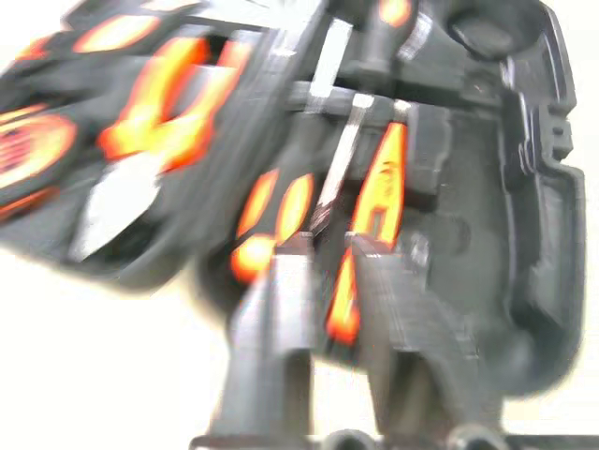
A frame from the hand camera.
Who's farther from the camera here, the surface at (255, 142) or the surface at (91, 48)? Answer in JSON.
Answer: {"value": "surface at (91, 48)"}
What's the distance from my viewpoint to the surface at (483, 143) (centimetres)? Answer in JSON.
Answer: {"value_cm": 18.9}
Can you tell how far the surface at (272, 27) is from the camera (centimetres)? Answer in JSON.
Answer: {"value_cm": 21.3}
I want to know how far the surface at (328, 83) is from the camera. Measure in centimetres. Answer in JSON.
Answer: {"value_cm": 19.7}
what is distance of the surface at (443, 48) to the camera
Measure in centimetres. Answer in JSON.
Answer: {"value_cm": 20.4}
I'd like the distance from the camera to the surface at (331, 40). Measure in centimetres. Answer in JSON.
Answer: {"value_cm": 21.9}
Could you work out the distance between the surface at (255, 142) and the surface at (483, 143) (centimetres)? Answer in JSON.
Answer: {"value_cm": 11.7}
From the surface at (328, 83), how far is the surface at (443, 48) (centimetres)? Answer in JSON.
Answer: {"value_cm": 6.8}
